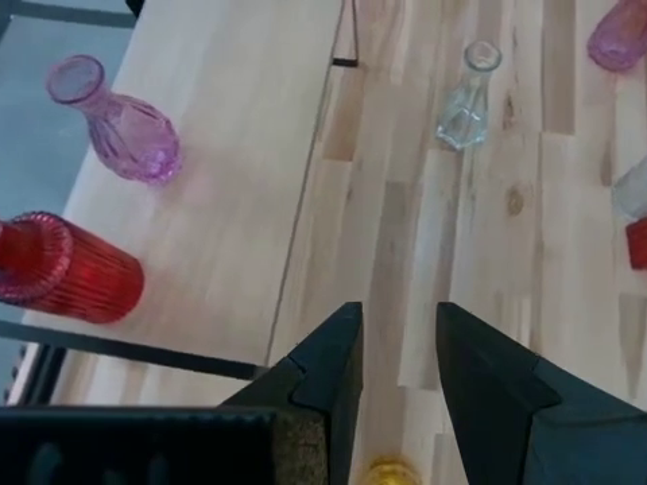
Which side edge of the image is the red vase at (55,271) close to, right or left?
Answer: left
If the two vertical halves of the frame changed places, would the red vase at (55,271) be found to the left of the centre line?
Answer: no
